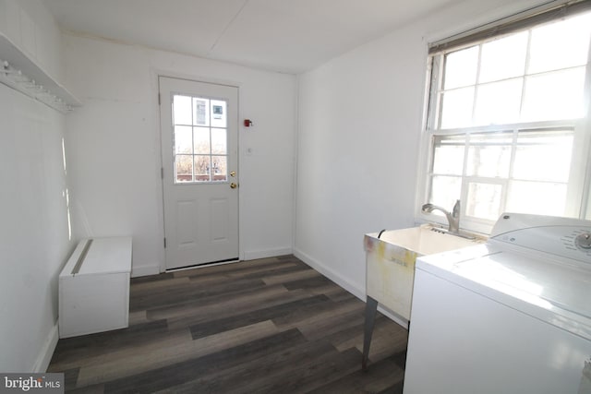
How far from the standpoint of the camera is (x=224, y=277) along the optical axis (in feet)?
10.4

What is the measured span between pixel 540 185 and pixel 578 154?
0.22 meters

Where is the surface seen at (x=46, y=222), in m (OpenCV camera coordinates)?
(-1.69, 0.18, 1.93)

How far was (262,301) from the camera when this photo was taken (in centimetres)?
266

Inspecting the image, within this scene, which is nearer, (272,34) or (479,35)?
(479,35)

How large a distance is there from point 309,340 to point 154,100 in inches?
109

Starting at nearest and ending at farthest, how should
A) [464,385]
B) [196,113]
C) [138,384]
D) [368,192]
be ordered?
[464,385]
[138,384]
[368,192]
[196,113]

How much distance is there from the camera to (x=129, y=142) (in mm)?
2926

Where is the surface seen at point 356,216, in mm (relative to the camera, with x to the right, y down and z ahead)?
(605, 191, 2795)

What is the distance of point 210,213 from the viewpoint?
343cm

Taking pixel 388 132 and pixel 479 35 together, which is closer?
pixel 479 35

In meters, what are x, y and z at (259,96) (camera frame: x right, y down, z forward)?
(-0.44, -1.25, 3.52)

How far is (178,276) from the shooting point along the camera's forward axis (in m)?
3.14

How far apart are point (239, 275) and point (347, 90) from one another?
231cm

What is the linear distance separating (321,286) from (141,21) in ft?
9.59

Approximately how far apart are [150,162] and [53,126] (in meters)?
0.92

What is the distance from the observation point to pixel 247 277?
3.18 meters

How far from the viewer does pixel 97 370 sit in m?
1.76

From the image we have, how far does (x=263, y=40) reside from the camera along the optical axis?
2.60 metres

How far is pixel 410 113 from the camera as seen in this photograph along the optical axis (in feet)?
7.27

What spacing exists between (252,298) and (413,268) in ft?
5.59

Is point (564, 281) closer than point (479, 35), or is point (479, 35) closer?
point (564, 281)

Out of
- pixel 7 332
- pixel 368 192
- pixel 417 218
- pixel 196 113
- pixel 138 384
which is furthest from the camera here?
pixel 196 113
